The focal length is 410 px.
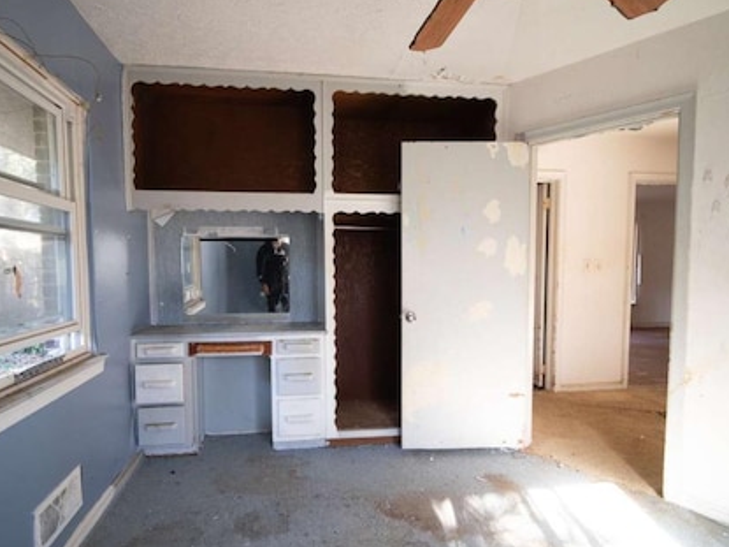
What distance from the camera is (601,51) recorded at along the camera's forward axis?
92.3 inches

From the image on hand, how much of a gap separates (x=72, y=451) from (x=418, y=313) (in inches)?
74.6

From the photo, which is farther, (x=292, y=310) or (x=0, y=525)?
(x=292, y=310)

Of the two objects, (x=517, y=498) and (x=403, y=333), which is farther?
(x=403, y=333)

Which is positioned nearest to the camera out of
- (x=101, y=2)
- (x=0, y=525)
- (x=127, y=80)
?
(x=0, y=525)

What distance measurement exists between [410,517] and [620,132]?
3.80 m

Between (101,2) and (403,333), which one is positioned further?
(403,333)

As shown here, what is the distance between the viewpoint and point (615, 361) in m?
3.87

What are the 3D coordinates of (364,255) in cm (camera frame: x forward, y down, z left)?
(321, -12, 1)

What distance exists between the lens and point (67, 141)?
1.80 m

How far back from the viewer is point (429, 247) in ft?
8.43

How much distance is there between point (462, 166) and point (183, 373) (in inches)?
83.9

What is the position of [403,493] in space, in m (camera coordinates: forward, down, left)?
(2.11, 1.17, -0.20)

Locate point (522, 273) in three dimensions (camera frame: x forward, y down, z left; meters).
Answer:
(2.61, 0.01, -0.98)

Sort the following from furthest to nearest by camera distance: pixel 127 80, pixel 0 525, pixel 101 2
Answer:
pixel 127 80 > pixel 101 2 > pixel 0 525

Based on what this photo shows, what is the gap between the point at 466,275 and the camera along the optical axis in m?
2.58

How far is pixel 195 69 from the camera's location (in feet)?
8.19

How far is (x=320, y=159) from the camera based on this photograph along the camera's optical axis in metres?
2.66

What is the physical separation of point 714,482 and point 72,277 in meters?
3.13

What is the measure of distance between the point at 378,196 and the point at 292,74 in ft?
2.99

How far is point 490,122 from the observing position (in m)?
2.86

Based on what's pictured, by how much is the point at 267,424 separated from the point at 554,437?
2023 mm

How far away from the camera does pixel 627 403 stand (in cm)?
348
